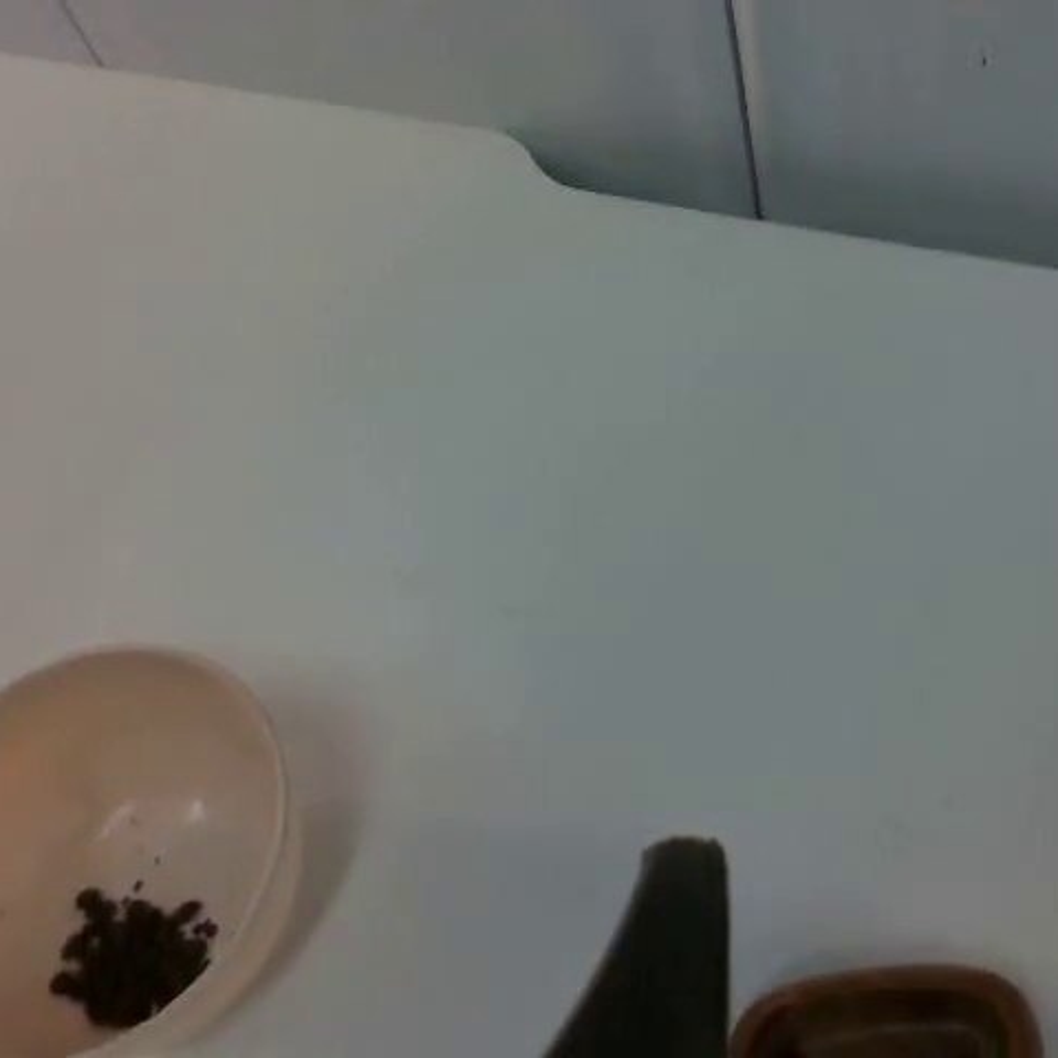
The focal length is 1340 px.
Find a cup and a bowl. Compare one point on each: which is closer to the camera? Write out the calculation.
Cup: at (887, 1017), depth ≈ 43.2 cm
Bowl: at (115, 847), depth ≈ 52.1 cm
Depths: 43.2 < 52.1
Answer: cup
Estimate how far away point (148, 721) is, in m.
0.51
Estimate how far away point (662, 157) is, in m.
0.67
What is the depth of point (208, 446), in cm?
62.4
